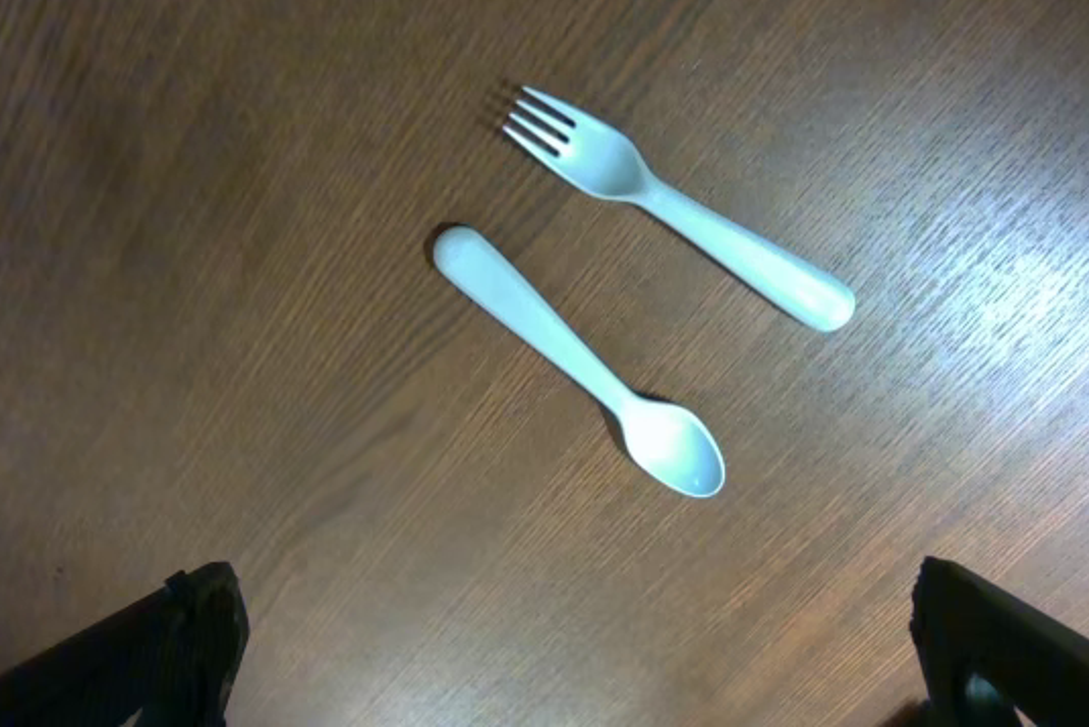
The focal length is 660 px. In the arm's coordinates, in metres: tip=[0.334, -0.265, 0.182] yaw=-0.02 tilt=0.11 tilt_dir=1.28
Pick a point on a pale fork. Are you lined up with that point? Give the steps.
Pale fork: pixel (589, 153)
Going straight down, the gripper lands at: (552, 295)
Gap right in the picture ≈ 0.014 m
Gap up in the picture ≈ 0.056 m
Picture right, in the arm's axes = (cos(yaw), sin(yaw)) = (cos(-0.02), sin(-0.02)) = (1.000, -0.020)
Picture up, in the arm's axes = (-sin(yaw), cos(yaw)) = (0.020, 1.000)
Move = gap right × picture right + gap up × picture up = 0.014 × (1.000, -0.020) + 0.056 × (0.020, 1.000) = (0.015, 0.056) m
New position = tip + move = (0.334, -0.265) + (0.015, 0.056) = (0.349, -0.209) m
Distance to move = √(0.015² + 0.056²) = 0.058 m
Lined up (within 0.02 m)? 0.058 ≥ 0.02, so no
